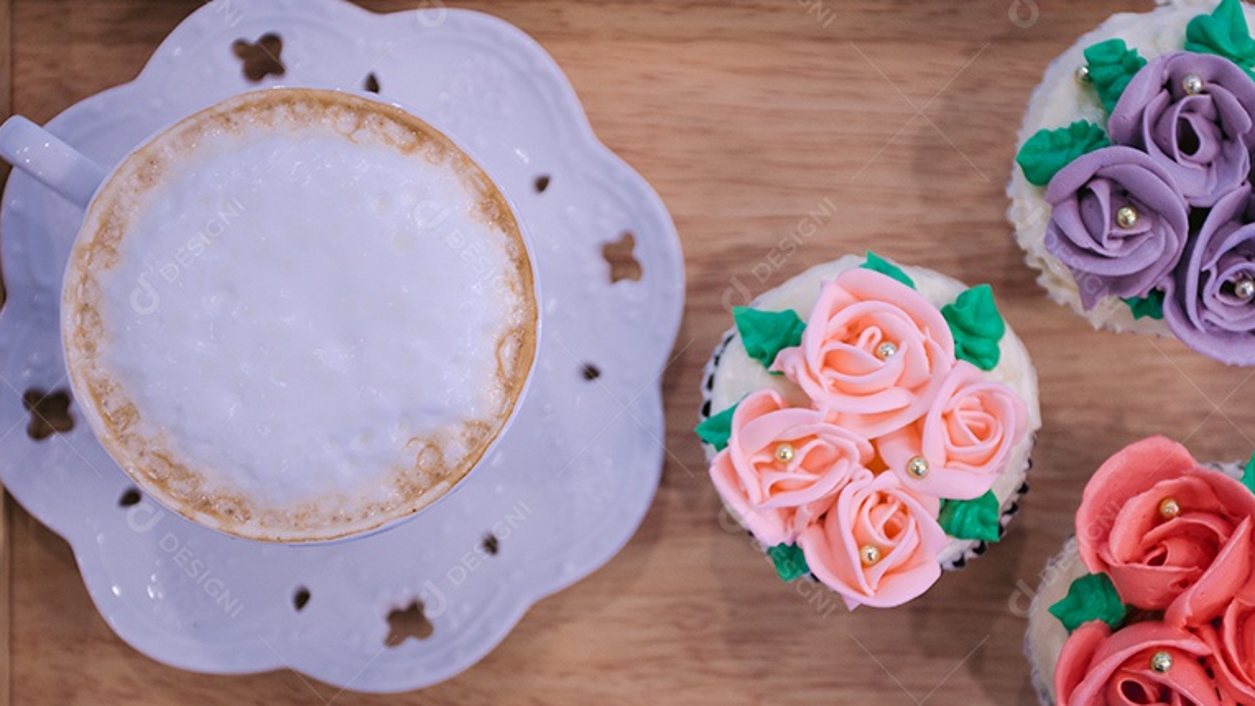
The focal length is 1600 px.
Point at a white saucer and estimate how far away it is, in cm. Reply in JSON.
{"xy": [517, 484], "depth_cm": 36.1}
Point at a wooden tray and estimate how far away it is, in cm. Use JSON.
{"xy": [693, 616], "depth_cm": 37.0}
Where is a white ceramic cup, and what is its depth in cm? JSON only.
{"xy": [326, 402], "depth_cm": 31.8}
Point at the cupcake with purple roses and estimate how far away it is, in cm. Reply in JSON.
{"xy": [1193, 176], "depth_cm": 33.1}
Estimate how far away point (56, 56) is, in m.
0.369
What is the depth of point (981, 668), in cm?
37.0
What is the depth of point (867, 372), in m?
0.323
